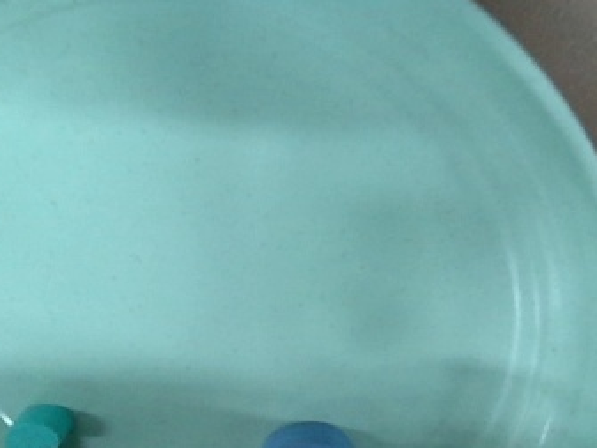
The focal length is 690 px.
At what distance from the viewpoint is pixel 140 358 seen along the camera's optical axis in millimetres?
171

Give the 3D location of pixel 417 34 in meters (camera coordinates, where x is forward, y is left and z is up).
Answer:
(0.128, -0.022, 0.035)

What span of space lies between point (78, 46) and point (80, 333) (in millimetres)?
68

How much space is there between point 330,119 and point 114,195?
51 mm

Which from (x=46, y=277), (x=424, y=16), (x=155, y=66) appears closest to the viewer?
(x=424, y=16)

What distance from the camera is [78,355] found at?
0.172 meters

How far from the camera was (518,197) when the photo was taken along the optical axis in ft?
0.461

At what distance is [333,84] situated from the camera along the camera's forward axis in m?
0.142

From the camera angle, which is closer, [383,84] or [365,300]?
[383,84]

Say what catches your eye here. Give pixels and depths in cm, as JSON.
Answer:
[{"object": "plate", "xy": [199, 112], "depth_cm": 14.7}]

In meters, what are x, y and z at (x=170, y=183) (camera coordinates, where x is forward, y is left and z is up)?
(0.153, 0.028, 0.009)

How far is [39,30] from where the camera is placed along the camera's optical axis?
14.2 cm

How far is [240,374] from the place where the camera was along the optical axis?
0.561ft

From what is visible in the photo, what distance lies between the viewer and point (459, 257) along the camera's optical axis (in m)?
0.153

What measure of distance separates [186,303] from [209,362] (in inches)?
0.67

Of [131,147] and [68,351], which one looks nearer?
[131,147]

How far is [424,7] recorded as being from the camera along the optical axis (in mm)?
121

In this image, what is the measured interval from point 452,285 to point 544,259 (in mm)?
22
